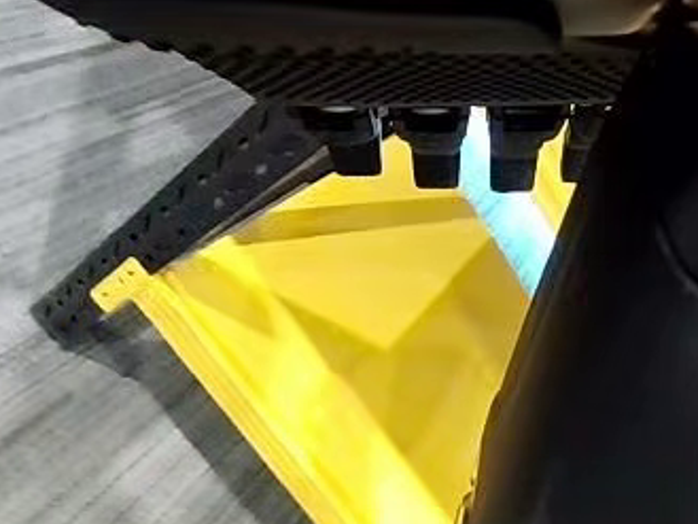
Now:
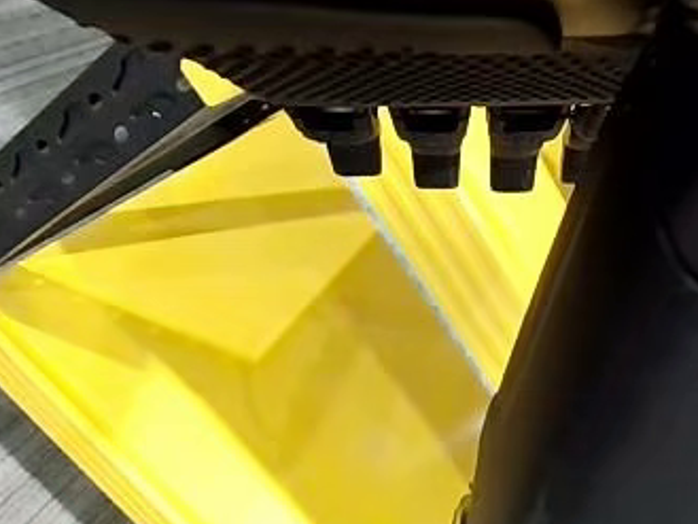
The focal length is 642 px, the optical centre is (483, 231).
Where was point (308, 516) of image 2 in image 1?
[432, 498]
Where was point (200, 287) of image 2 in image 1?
[339, 282]
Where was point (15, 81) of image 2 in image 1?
[185, 103]
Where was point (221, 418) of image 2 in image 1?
[358, 401]
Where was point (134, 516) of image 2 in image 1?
[285, 482]
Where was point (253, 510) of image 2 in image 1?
[385, 486]
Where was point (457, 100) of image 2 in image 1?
on the gripper
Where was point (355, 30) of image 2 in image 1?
on the gripper
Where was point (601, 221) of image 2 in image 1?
on the gripper
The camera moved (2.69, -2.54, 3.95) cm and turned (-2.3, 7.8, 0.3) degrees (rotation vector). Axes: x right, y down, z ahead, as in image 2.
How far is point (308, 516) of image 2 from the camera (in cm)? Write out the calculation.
In image 1: (432, 498)
Lens distortion: small
Corrected for the turn = (432, 498) rotated by (2.3, -7.8, -0.3) degrees = (345, 474)
Disparity in y = 474 - 516 = -42 px
Pixels from centre = 474 - 231 = 243 px
Depth = (focal length · move down - pixels from centre · move ahead) / disparity = (642 · (-2.54) - 243 · 3.95) / (-42) = (-1630.68 - 959.85) / (-42) = -2590.53 / (-42) = 61.7 cm
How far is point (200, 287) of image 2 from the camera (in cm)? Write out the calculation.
In image 1: (339, 282)
Lens distortion: small
Corrected for the turn = (339, 282) rotated by (2.3, -7.8, -0.3) degrees = (244, 259)
Disparity in x = 244 - 200 = 44 px
Pixels from centre = 244 - 483 = -239 px
Depth = (focal length · move right - pixels from centre · move ahead) / disparity = (642 · 2.69 - (-239) · 3.95) / 44 = (1726.98 - (-944.05)) / 44 = 2671.03 / 44 = 60.7 cm
